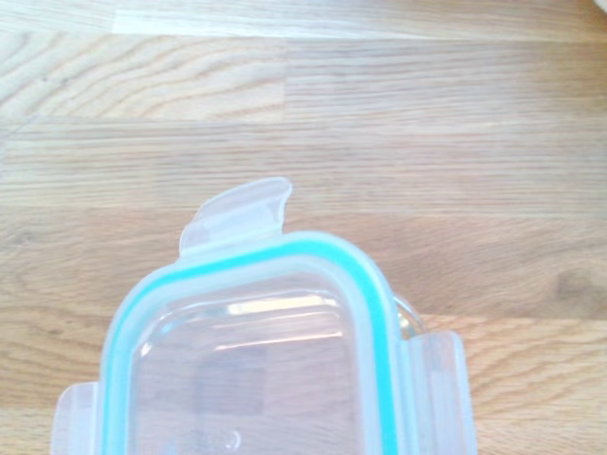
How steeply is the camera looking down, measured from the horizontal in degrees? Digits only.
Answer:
77
